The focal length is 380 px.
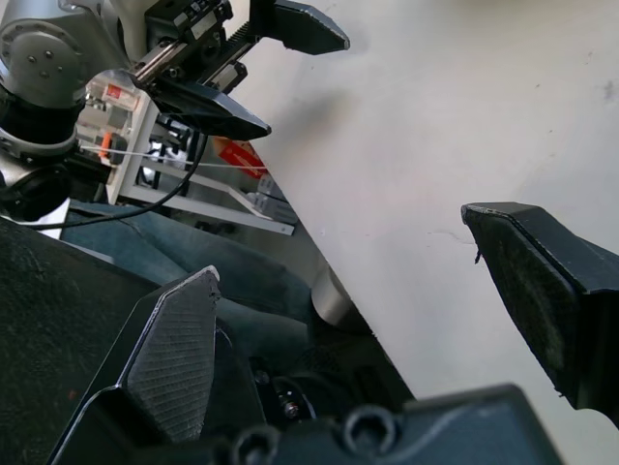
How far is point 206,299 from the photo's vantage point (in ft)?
0.333

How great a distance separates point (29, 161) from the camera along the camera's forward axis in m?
0.307

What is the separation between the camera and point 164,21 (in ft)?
0.699

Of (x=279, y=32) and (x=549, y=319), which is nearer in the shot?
(x=549, y=319)

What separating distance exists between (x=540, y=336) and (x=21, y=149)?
0.355 metres

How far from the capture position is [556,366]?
0.069 meters

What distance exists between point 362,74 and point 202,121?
106 millimetres

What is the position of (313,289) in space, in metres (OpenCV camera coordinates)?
(0.005, 0.055, 0.356)

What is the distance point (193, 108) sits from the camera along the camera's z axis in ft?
0.764

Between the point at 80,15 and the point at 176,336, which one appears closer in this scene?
the point at 176,336

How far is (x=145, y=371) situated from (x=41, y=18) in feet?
0.823

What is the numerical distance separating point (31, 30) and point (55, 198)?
157 mm

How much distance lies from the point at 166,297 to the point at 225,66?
0.203m

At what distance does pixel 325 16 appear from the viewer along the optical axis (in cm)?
23.3

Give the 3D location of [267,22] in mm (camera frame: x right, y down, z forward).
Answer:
(-26, -134, 243)

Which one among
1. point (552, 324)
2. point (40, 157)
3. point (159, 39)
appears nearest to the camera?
point (552, 324)

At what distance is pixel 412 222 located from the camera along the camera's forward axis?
0.609 feet

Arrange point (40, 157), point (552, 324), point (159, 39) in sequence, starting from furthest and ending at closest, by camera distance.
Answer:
point (40, 157) > point (159, 39) > point (552, 324)

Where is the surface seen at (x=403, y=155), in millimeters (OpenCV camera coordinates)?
(50, -39, 199)

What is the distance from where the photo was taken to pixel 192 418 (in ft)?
0.255

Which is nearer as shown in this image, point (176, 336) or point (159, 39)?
point (176, 336)

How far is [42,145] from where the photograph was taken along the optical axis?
294mm
